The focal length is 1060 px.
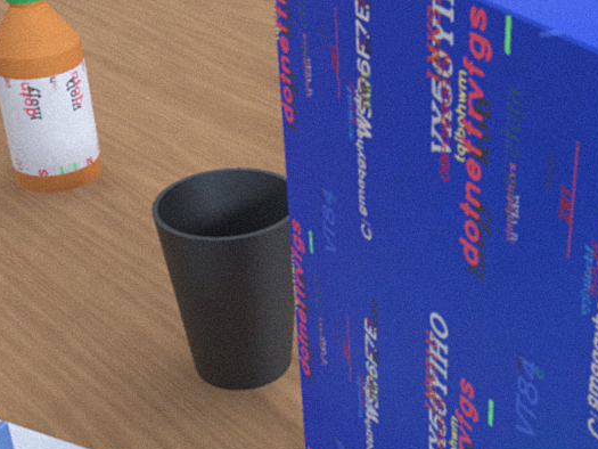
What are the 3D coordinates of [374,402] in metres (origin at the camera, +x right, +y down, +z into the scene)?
(0.028, 0.066, 0.393)

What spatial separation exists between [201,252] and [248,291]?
36 mm

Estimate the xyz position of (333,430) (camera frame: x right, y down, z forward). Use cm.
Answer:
(1.4, 8.6, 44.1)

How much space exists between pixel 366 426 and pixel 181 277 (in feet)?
0.659

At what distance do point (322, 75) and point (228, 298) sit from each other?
24.0 centimetres

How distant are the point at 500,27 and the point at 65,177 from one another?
633 mm

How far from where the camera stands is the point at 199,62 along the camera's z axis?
1086mm

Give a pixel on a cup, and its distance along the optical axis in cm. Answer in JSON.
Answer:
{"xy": [231, 272], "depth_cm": 56.5}

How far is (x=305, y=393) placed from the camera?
1.509 ft

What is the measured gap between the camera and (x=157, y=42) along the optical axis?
114.3 cm

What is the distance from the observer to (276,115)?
958 millimetres

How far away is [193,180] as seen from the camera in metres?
0.617

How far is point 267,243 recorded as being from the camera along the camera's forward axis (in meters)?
0.561

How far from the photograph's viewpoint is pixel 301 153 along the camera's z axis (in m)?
0.392

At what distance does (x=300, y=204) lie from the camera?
407 millimetres

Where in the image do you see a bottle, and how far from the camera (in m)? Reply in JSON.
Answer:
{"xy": [43, 92], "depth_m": 0.809}
